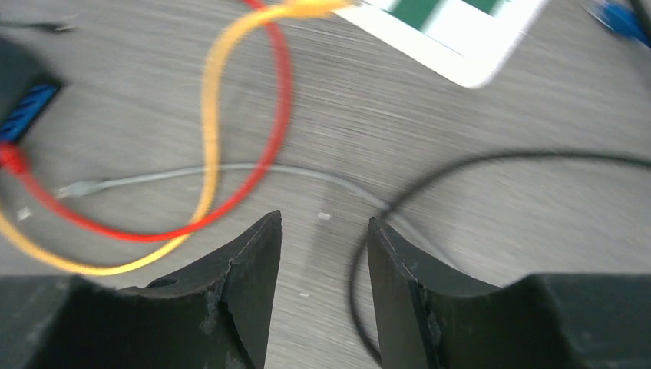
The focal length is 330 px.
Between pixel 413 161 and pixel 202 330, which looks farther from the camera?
pixel 413 161

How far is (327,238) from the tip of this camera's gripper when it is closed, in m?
0.11

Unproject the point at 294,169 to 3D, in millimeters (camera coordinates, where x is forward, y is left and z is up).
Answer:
(266, 26, 13)

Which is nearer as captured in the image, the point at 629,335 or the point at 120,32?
the point at 629,335

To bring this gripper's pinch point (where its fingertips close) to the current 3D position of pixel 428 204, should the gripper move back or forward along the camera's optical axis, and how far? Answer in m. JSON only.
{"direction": "forward", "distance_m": 0.101}

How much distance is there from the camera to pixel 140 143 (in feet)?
0.95

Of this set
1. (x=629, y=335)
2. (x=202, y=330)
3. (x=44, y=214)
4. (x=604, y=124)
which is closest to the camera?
(x=629, y=335)

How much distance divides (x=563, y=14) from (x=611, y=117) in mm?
84

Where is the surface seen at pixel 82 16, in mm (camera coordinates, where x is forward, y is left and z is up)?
(310, 231, 160)

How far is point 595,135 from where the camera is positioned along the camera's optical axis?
23.7 centimetres

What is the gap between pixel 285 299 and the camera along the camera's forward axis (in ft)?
0.85

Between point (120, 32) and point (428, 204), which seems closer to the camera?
point (428, 204)

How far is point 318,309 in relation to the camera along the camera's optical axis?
0.838 ft

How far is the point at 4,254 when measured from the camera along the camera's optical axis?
0.988 feet

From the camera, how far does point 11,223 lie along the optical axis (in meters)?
0.30

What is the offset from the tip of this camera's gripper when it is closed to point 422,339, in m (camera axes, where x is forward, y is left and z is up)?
(-0.087, -0.021, -0.012)

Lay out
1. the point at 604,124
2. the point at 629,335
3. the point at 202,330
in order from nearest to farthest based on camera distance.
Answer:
the point at 629,335 < the point at 202,330 < the point at 604,124

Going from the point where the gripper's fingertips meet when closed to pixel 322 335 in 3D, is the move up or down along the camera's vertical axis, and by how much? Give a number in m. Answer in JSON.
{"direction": "down", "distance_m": 0.098}

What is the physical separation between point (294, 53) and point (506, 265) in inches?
9.17

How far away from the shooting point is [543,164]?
240 millimetres

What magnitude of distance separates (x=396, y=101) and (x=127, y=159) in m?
0.24

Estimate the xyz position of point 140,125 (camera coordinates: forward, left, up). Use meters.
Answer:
(0.292, 0.165, 0.053)

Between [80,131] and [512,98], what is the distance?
36.8 cm

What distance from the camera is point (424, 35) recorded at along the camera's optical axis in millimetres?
260

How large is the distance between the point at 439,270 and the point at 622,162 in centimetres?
23.5

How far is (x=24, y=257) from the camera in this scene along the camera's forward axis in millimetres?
298
